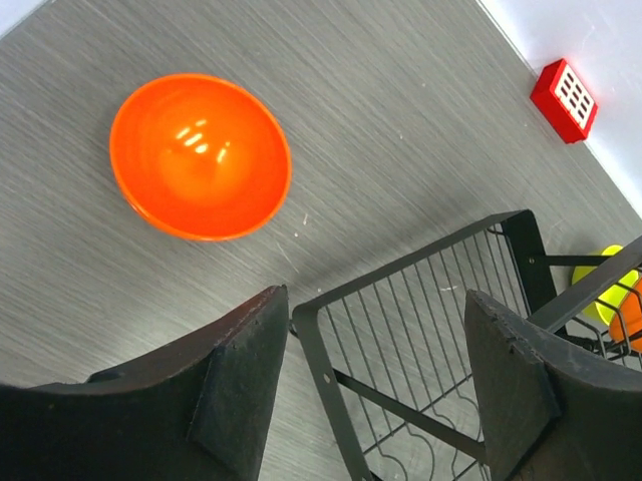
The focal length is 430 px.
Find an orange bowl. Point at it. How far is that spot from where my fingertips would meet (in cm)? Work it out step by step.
Where the fingertips would meet: pixel (374, 295), depth: about 14.9 cm
Orange bowl: pixel (200, 152), depth: about 32.0 cm
Ahead = object depth - fingertip depth = 32.0 - 14.9 = 17.1 cm
Right of the fingertips: about -13.2 cm
Down from the fingertips: about -8.5 cm
Straight-line distance = sqrt(ahead^2 + right^2 + down^2) = sqrt(17.1^2 + (-13.2)^2 + (-8.5)^2) = 23.2 cm
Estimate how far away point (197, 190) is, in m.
0.320
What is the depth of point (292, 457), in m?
0.383
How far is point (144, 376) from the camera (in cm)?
6.9
